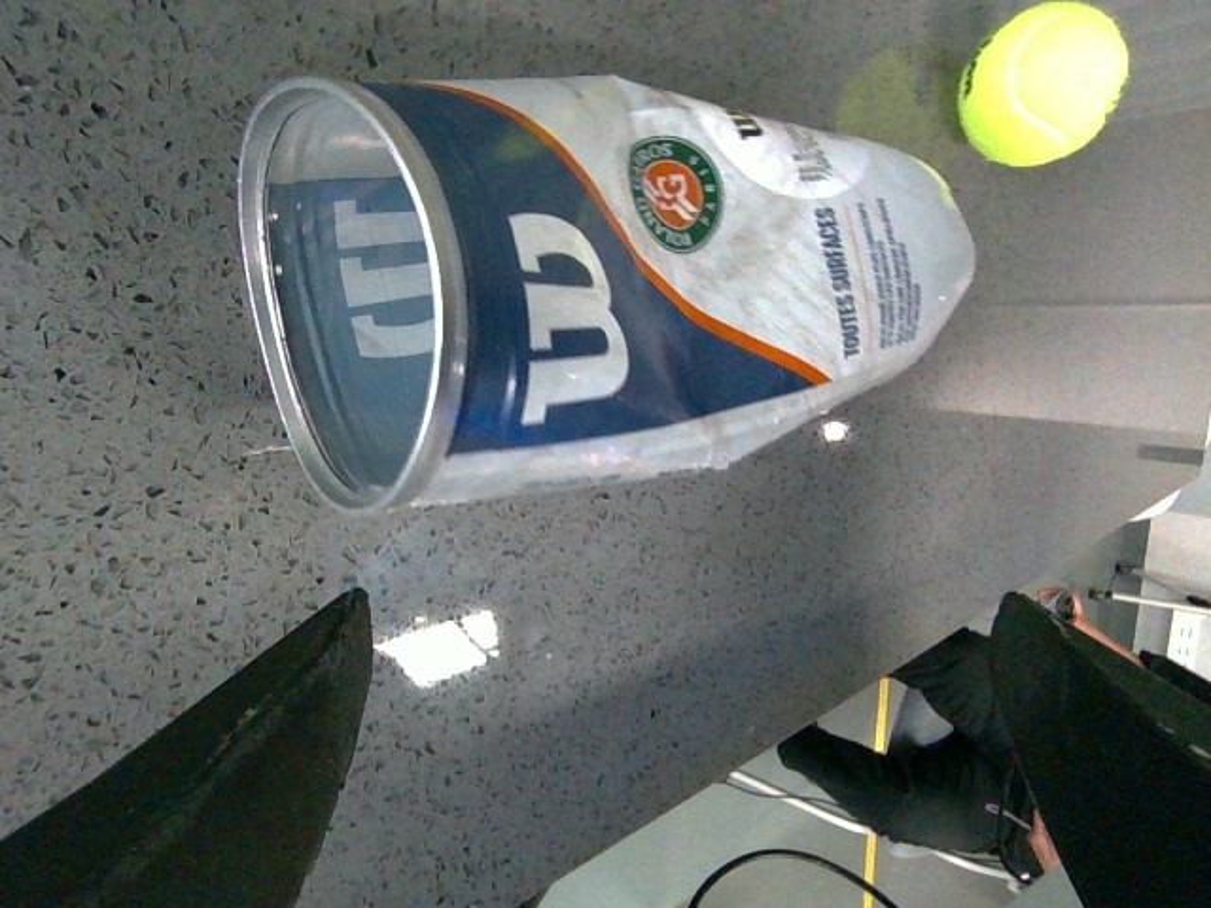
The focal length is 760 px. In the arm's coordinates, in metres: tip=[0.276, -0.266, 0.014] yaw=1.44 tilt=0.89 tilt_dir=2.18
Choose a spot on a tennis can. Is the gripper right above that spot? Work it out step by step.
Tennis can: at (606, 284)
Spot straight below the gripper: (328, 553)
Error right in the image: about 0.012 m
Error up in the image: about 0.053 m
Image right, in the arm's axes = (cos(yaw), sin(yaw)) = (cos(1.44), sin(1.44)) = (0.130, 0.991)
Image up, in the arm's axes = (-sin(yaw), cos(yaw)) = (-0.991, 0.130)
Move = error right * image right + error up * image up = 0.012 * (0.130, 0.991) + 0.053 * (-0.991, 0.130) = (-0.051, 0.019) m
New position = tip + move = (0.276, -0.266) + (-0.051, 0.019) = (0.225, -0.247) m
Length of the move = sqrt((-0.051)^2 + 0.019^2) = 0.054 m
Lined up (within 0.02 m)? 0.054 >= 0.02, so no
